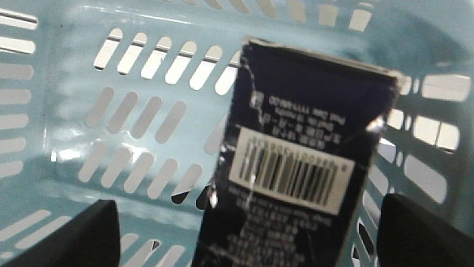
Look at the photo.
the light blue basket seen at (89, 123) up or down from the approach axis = down
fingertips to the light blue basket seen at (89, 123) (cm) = 20.9
